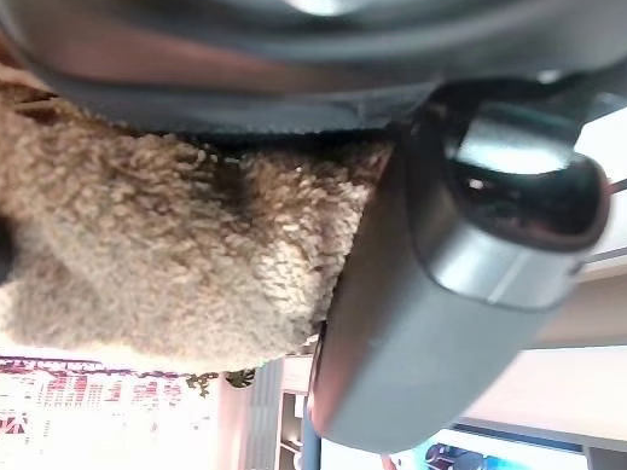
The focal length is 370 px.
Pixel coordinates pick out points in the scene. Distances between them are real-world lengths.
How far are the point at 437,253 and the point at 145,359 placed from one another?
76 mm

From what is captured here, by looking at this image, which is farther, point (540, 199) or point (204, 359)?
point (204, 359)

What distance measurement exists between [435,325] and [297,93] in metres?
0.05

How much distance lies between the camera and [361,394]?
0.295 feet

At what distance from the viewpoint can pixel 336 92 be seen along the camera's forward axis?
0.06 metres

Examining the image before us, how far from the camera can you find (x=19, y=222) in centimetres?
8.9

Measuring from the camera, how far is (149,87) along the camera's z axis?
2.40 inches

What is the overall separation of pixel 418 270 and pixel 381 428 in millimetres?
60

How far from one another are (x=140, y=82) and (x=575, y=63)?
6.7 cm

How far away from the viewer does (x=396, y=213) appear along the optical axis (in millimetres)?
67

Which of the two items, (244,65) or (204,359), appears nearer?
(244,65)

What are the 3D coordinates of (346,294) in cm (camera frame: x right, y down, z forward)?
(0.8, 1.5, 8.8)

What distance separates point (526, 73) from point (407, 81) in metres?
0.02

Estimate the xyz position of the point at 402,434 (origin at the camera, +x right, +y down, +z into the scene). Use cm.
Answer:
(2.5, 5.6, 10.1)

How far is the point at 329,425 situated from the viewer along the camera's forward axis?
10.6 cm

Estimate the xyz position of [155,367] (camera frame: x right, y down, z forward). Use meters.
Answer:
(-0.041, 0.035, 0.092)

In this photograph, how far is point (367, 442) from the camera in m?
0.11

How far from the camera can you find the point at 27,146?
9.2 centimetres

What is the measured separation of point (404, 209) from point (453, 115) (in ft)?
0.06

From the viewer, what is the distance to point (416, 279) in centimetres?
6.5

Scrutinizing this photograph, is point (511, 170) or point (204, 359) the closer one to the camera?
point (511, 170)
